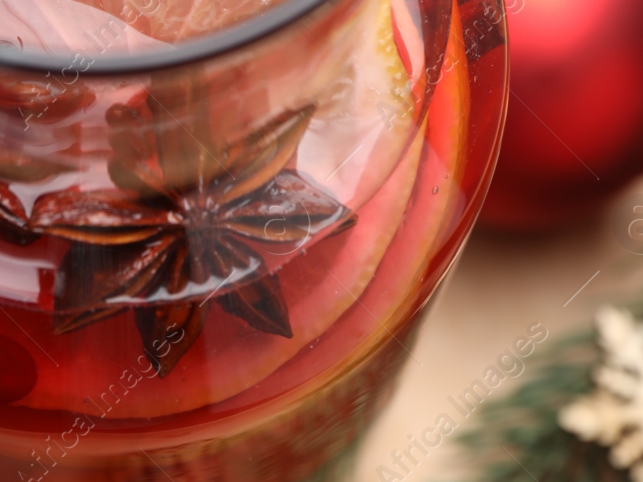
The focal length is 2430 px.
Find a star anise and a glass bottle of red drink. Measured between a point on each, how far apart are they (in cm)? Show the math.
Star anise: pixel (184, 228), depth ≈ 23.9 cm
Glass bottle of red drink: pixel (95, 26), depth ≈ 24.8 cm
Difference in the image plane ≈ 2.2 cm
Depth difference = 24.8 − 23.9 = 0.9 cm
Total distance = √(difference in the image plane² + depth difference²) = √(2.2² + 0.9²) = 2.4 cm
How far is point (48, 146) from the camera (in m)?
0.237
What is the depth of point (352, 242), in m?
0.246
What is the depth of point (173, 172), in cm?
23.7
